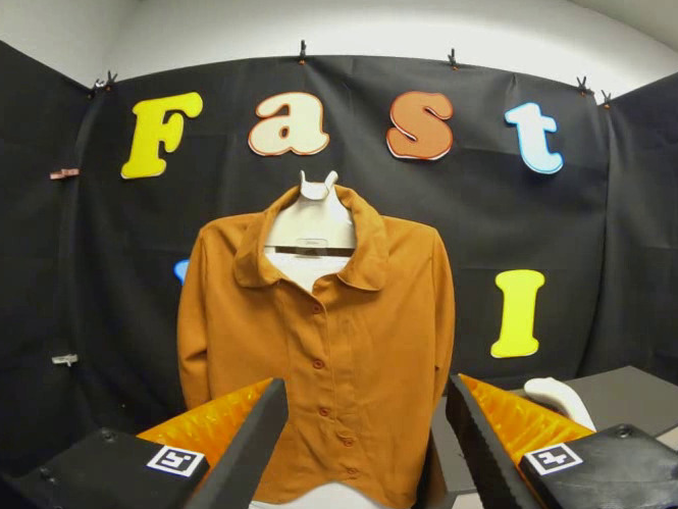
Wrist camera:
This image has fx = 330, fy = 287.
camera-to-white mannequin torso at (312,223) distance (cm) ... 51
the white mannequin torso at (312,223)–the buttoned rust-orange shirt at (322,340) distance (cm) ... 20
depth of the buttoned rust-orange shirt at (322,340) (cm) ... 47
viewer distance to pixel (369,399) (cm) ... 46
